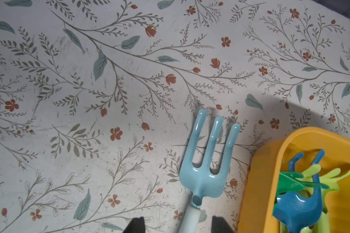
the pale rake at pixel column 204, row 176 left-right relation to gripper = right
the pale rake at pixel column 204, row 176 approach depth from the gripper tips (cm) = 10.0
